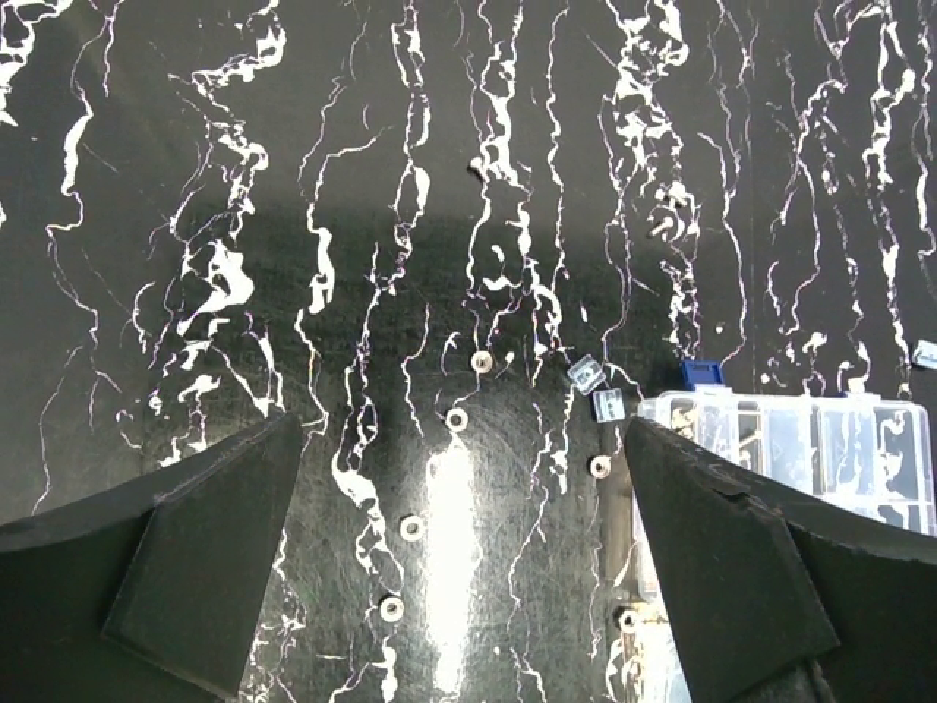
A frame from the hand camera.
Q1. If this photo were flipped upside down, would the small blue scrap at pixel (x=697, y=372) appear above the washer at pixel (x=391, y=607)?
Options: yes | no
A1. no

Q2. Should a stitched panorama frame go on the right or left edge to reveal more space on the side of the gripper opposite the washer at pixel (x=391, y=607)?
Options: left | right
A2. right

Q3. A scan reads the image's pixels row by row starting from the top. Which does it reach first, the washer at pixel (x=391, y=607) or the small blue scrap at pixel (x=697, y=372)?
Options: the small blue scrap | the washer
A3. the small blue scrap

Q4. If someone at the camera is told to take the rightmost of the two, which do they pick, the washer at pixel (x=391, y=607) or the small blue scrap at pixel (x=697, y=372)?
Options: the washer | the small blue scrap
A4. the small blue scrap

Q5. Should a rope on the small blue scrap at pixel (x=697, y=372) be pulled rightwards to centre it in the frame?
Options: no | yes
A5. no

